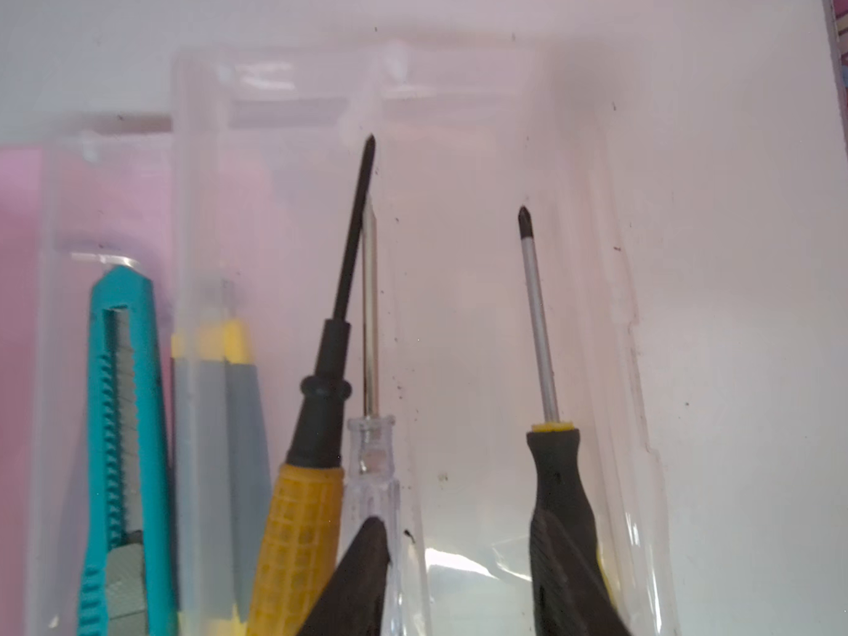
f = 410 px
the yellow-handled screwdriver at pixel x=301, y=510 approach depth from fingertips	0.7 inches
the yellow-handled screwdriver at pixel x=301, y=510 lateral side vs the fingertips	left
